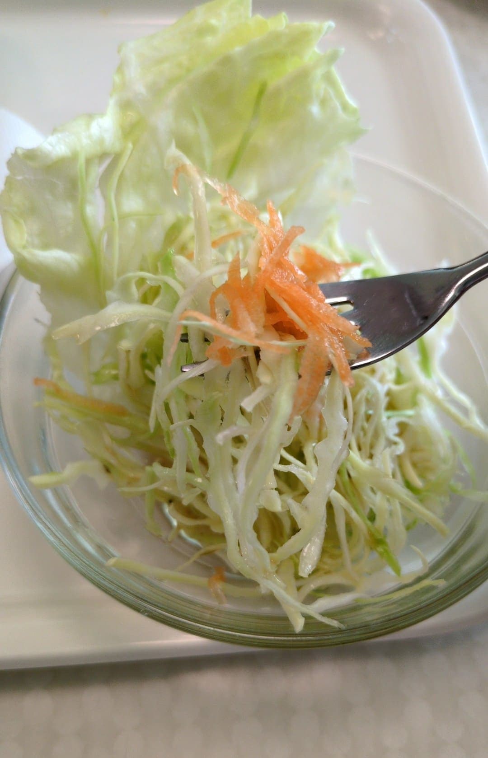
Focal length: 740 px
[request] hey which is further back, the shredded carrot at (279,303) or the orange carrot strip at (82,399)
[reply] The orange carrot strip
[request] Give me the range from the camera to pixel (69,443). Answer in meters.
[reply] 0.217 m
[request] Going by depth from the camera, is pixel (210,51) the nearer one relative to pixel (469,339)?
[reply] Yes
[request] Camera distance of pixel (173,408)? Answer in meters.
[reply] 0.188 m
